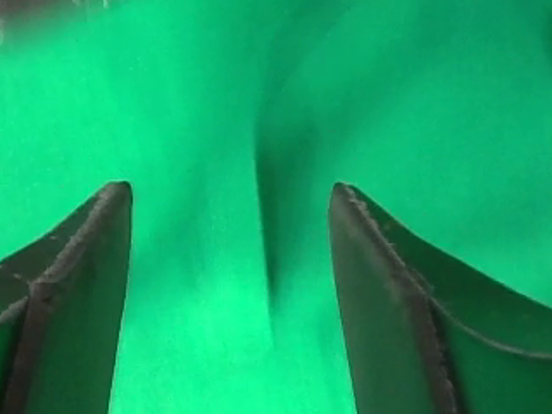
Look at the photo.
### What direction, left or right, puts the gripper in line with the green cloth at column 526, row 49?
right

### Find the distance between the green cloth at column 526, row 49 and the camera. In centimetres, please. A rough figure will do.
18 cm

